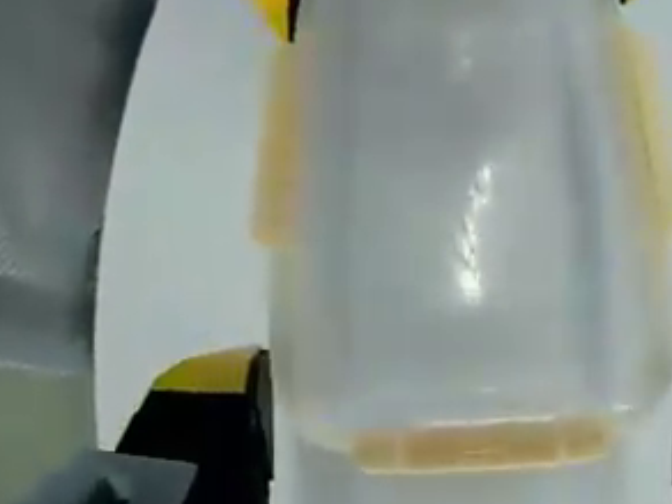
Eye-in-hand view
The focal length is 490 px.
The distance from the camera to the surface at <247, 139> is 22.2 centimetres.
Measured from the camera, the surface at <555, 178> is 15.5 centimetres away.
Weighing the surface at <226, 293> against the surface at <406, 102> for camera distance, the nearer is the surface at <406, 102>.
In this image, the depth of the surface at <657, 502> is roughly 15.3 centimetres.
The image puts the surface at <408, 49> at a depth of 16.6 centimetres.
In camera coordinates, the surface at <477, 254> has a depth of 15.8 centimetres.
